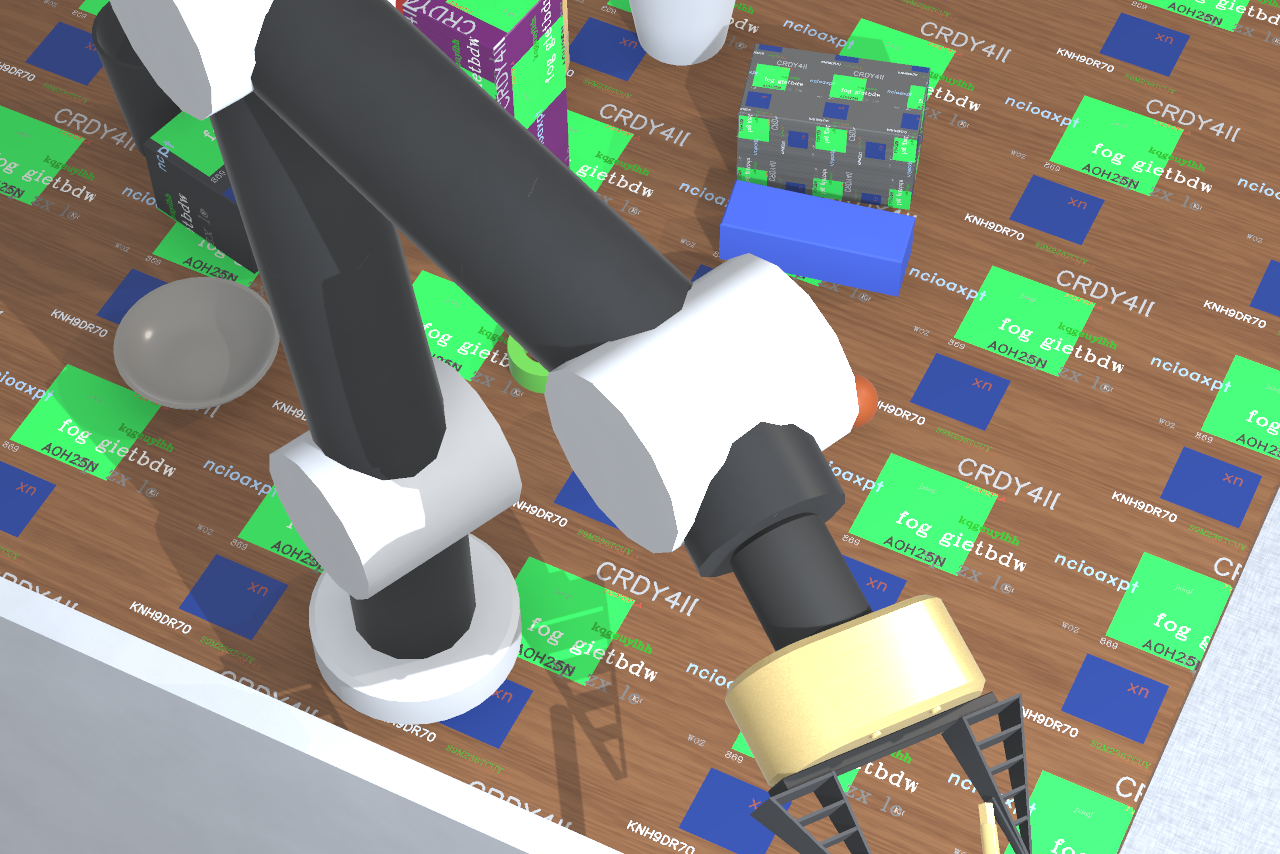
> What is the distance between the camera and the spot at (x=244, y=259)?
1.85 metres
> Of the box at (x=832, y=125) and the spot at (x=223, y=49), which has the smaller depth?
the spot at (x=223, y=49)
> From the camera's point of view, is the block at (x=818, y=237) more than 1 metre away?
yes
> Estimate how far from the lens the spot at (x=813, y=505) is.
1.22 metres
> How far does the spot at (x=512, y=62) lie from the point of view of this shot?
1.73 metres
> What distance is the bowl at (x=196, y=343) from the camera at?
1.82 metres
> For this image, determine the depth of the spot at (x=842, y=81).
1.86 metres
> Distance of the spot at (x=767, y=9) from the lens?
2.00 metres
